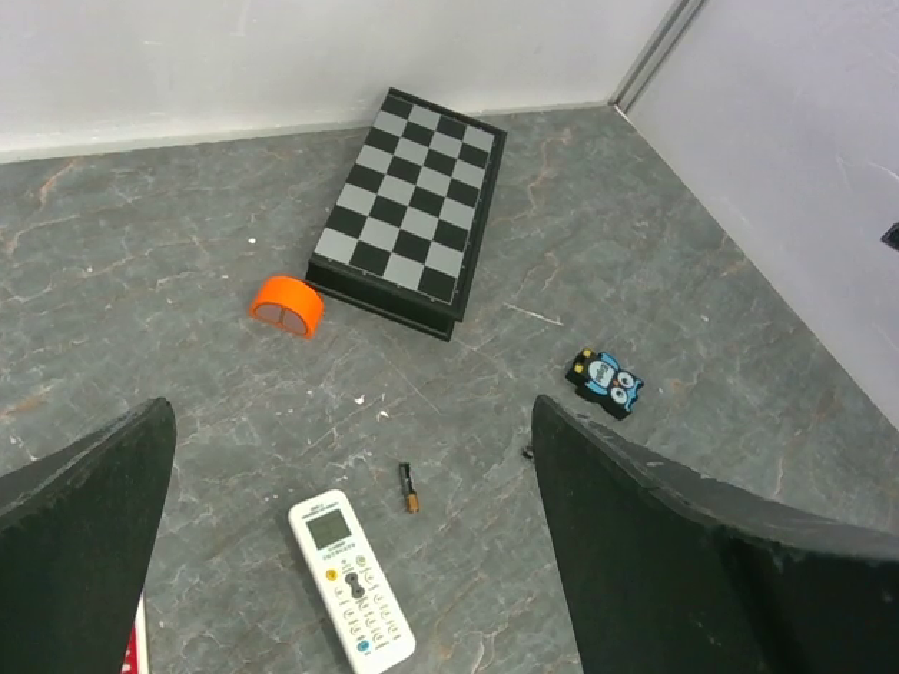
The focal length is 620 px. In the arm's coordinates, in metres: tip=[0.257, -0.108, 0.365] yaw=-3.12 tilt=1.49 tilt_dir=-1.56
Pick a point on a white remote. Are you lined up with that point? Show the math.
White remote: at (347, 573)
Going straight down, the gripper lands at: (245, 641)
Offset right in the picture ≈ 0.069 m
Offset up in the picture ≈ 0.045 m
Picture right, in the arm's axes = (cos(yaw), sin(yaw)) = (cos(-3.12), sin(-3.12)) = (-1.000, -0.022)
Picture up, in the arm's axes = (-sin(yaw), cos(yaw)) = (0.022, -1.000)
Move = offset right × picture right + offset up × picture up = 0.069 × (-1.000, -0.022) + 0.045 × (0.022, -1.000) = (-0.068, -0.047) m
New position = tip + move = (0.257, -0.108) + (-0.068, -0.047) = (0.189, -0.155) m
Length of the move = √((-0.068)² + (-0.047)²) = 0.083 m
Lined up (within 0.02 m)? 0.083 ≥ 0.02, so no
